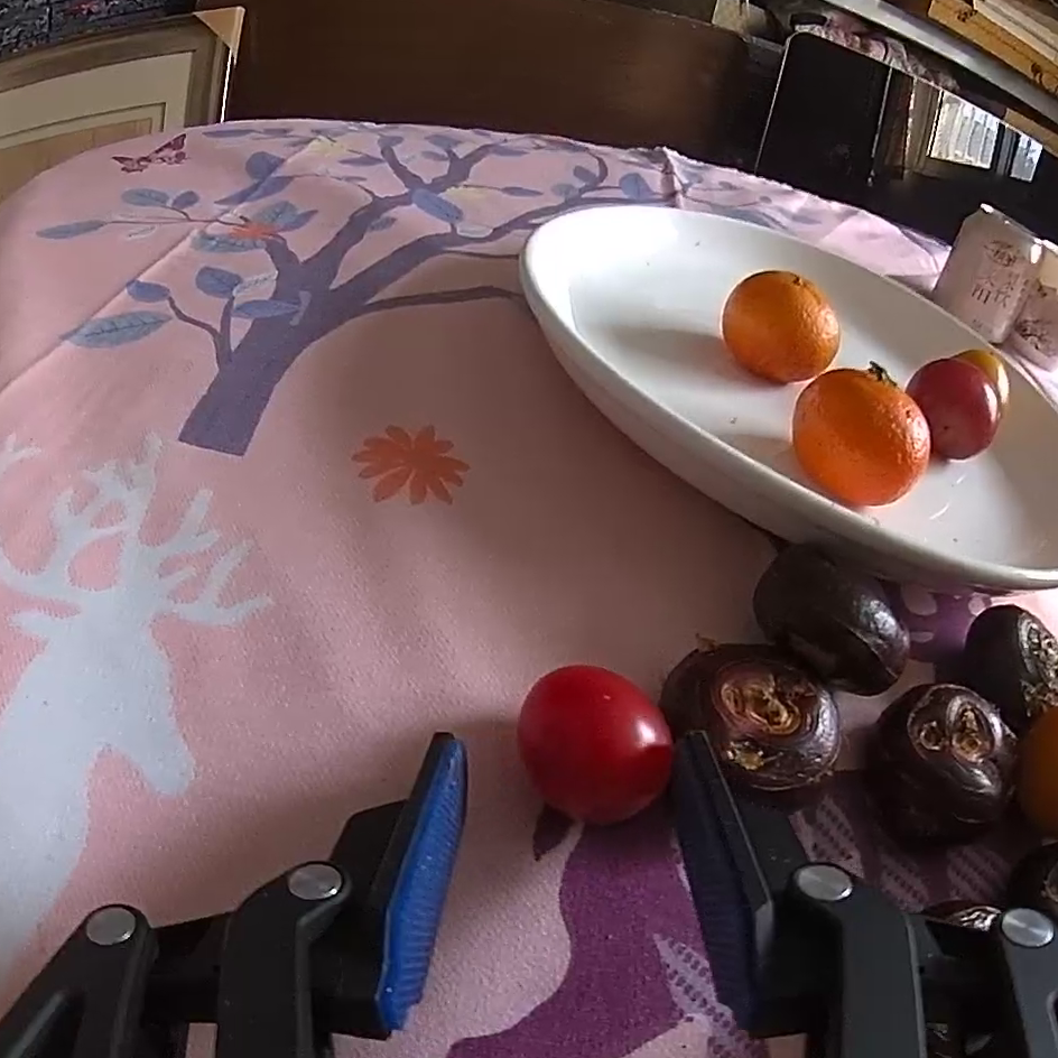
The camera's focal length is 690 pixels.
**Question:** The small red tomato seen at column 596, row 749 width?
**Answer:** 2.6 centimetres

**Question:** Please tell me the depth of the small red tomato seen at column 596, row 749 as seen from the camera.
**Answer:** 11.4 centimetres

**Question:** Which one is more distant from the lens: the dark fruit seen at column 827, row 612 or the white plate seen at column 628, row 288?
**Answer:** the white plate

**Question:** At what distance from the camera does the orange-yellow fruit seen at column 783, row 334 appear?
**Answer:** 23.3 centimetres

